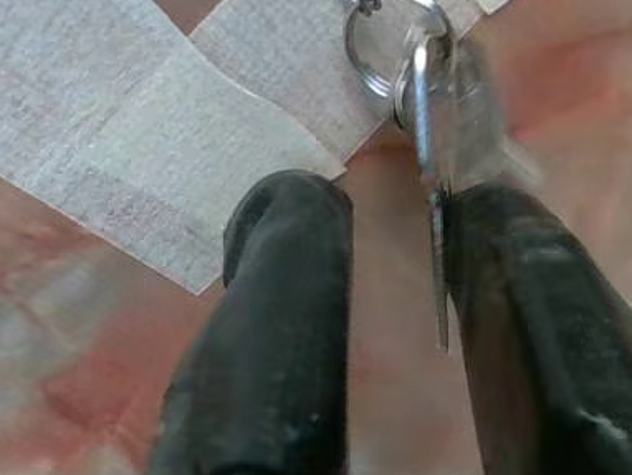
Camera distance of the point at x=212, y=129?
115 millimeters.
What's the length of the vector from the point at x=212, y=129 to the point at x=619, y=225?
104 millimeters.
Compute the depth of the point at x=5, y=47 in camera coordinates.
100 millimeters.
Q: distance between the point at x=5, y=47 and the point at x=25, y=331?
50 millimeters.
So how far away from us is the point at x=619, y=225 in this picture?
160 millimeters.
